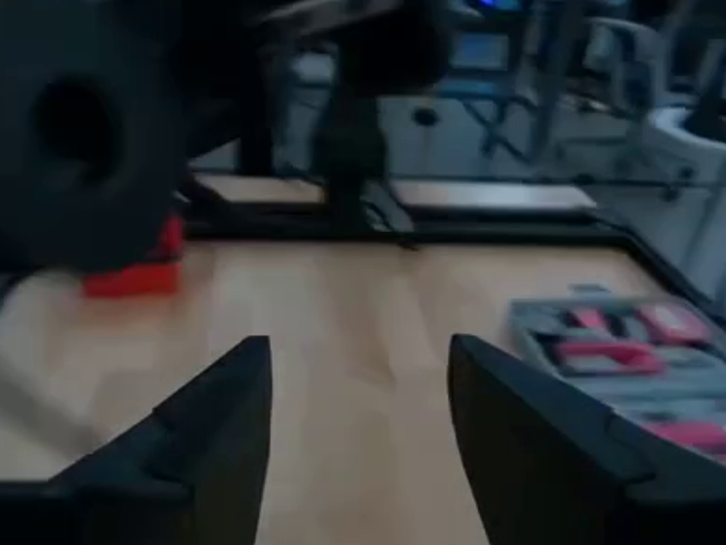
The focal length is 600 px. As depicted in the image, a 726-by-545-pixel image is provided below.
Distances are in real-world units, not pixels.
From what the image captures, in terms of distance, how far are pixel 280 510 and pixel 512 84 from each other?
10.248ft

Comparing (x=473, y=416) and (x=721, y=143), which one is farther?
(x=721, y=143)

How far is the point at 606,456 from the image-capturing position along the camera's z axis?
0.217ft

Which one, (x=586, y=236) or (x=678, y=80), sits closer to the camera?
(x=586, y=236)

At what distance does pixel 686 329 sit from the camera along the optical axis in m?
0.620

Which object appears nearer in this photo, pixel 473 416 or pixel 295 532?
pixel 473 416

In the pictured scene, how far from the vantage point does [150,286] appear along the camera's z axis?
0.607 m

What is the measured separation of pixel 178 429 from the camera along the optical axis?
68 millimetres

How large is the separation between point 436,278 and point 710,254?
2379 millimetres

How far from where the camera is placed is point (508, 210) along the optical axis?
849mm

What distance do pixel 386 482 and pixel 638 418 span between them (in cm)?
22.0

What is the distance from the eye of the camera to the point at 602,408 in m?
0.080

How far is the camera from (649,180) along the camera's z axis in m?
3.214

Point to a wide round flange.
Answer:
[41,125]

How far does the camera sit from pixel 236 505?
0.076m

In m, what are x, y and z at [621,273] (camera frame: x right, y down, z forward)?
(0.307, 0.000, 0.753)

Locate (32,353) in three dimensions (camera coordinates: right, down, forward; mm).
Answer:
(-299, 73, 518)

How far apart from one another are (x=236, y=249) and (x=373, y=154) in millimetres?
196
